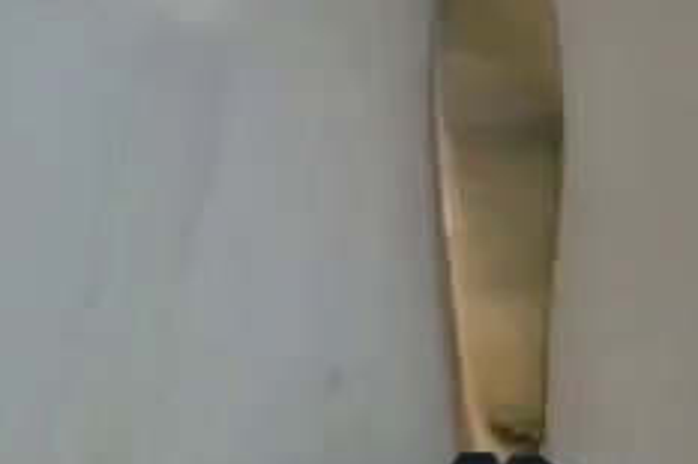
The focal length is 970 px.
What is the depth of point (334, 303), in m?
0.129
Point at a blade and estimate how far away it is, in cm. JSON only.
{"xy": [501, 85], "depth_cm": 14.5}
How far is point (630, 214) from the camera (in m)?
0.142
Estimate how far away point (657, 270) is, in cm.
13.9
